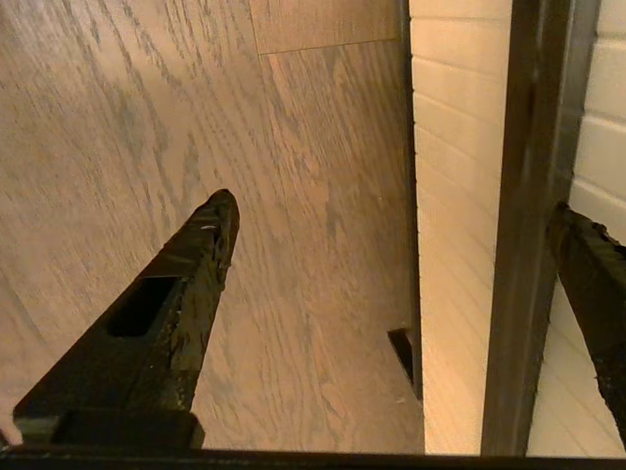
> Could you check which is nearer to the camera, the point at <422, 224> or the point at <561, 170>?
point at <561, 170>
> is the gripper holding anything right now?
No, the jaws are open and nothing is gripped.
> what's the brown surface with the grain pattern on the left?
wood or wood-look floor
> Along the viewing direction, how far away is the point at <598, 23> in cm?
10.5
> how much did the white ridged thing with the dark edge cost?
can't tell from the photo
